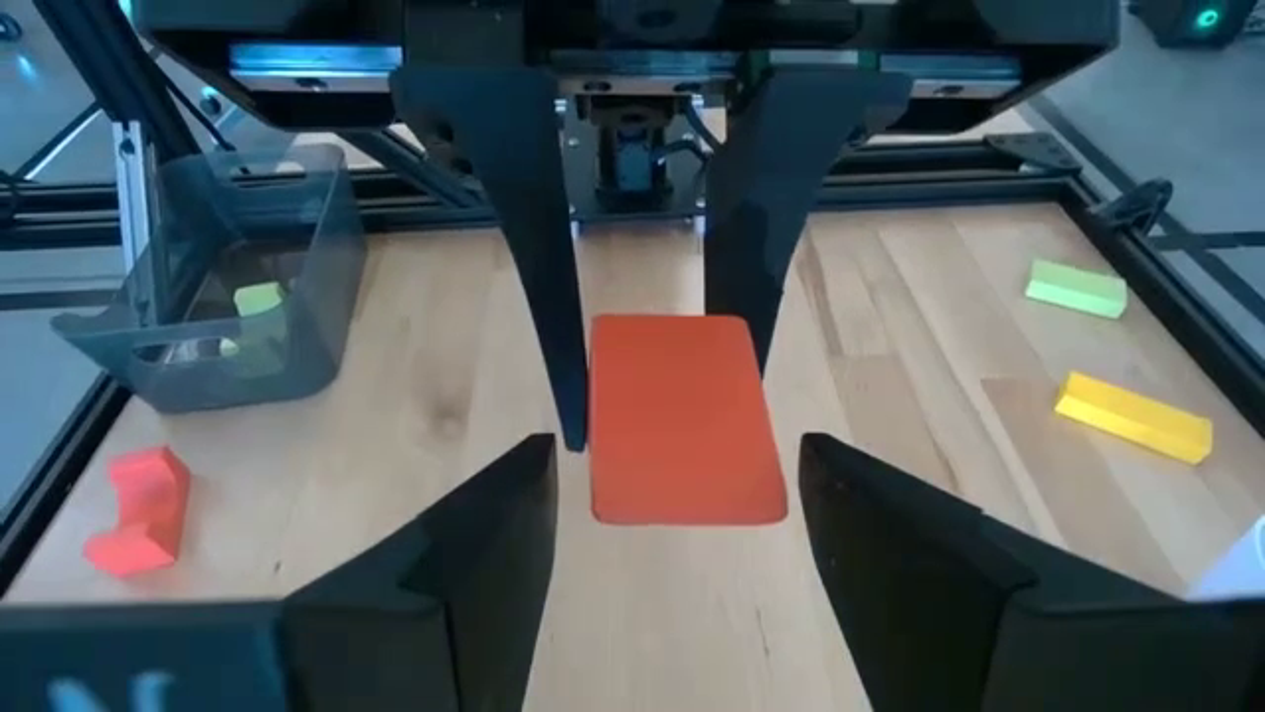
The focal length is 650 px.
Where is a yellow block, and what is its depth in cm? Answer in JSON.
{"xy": [1139, 418], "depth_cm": 37.4}
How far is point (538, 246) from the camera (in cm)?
13.1
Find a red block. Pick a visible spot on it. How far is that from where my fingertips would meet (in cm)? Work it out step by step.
Where the fingertips would meet: pixel (691, 466), depth ~ 10.9 cm
Red block: pixel (139, 546), depth ~ 32.8 cm
Ahead = object depth - fingertip depth = 32.8 - 10.9 = 21.9 cm
Right of the fingertips ~ -26.2 cm
Down from the fingertips ~ 7.9 cm
Straight-line distance = sqrt(ahead**2 + right**2 + down**2) = sqrt(21.9**2 + (-26.2)**2 + 7.9**2) = 35.0 cm
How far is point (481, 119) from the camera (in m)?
0.12
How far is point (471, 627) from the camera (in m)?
0.06
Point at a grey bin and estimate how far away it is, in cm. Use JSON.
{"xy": [261, 230], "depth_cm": 51.8}
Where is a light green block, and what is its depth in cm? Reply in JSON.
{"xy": [1092, 293], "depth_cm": 44.7}
